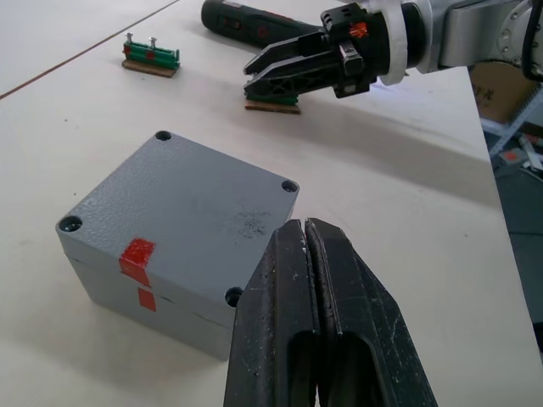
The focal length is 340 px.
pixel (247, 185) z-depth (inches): 6.1
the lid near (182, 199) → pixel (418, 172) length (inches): 8.6
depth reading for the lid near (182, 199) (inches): 5.6
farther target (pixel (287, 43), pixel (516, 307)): pixel (287, 43)
